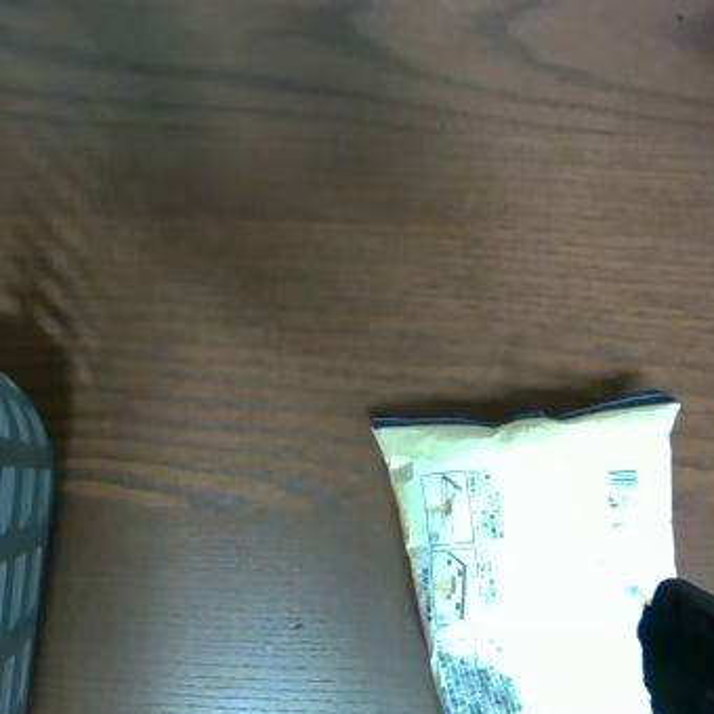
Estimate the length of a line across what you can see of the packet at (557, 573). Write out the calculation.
Actual size ~ 11.4 cm
Edges: (412, 573), (675, 573)
Size in pixels = 675 - 412 = 263 px
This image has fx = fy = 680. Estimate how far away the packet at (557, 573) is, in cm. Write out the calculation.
Distance from the camera = focal length * actual size / size in pixels = 680 * 11.4 / 263 = 29.5 cm
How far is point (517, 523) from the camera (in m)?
0.285
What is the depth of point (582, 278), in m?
0.342
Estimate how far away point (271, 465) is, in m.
0.328
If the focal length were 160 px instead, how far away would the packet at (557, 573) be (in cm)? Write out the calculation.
Distance from the camera = focal length * actual size / size in pixels = 160 * 11.4 / 263 = 6.9 cm
